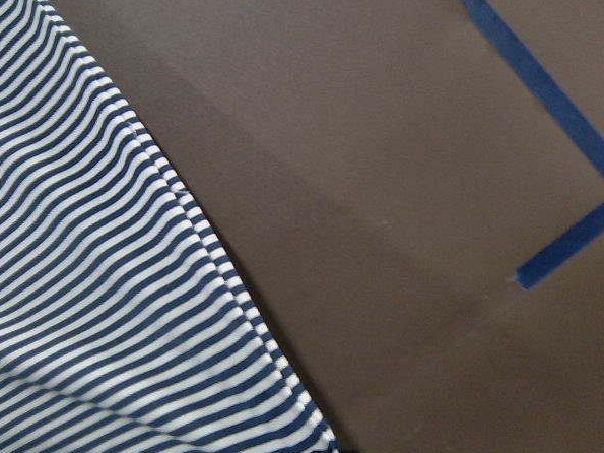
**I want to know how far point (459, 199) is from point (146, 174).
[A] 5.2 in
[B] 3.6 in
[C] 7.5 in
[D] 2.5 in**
[A]

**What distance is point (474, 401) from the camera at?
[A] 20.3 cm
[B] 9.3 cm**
[A]

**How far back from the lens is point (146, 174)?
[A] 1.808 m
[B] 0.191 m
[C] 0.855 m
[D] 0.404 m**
[B]

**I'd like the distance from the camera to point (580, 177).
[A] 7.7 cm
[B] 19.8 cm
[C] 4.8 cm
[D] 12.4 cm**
[B]

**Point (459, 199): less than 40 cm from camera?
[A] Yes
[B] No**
[A]

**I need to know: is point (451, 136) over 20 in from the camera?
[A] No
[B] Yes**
[A]

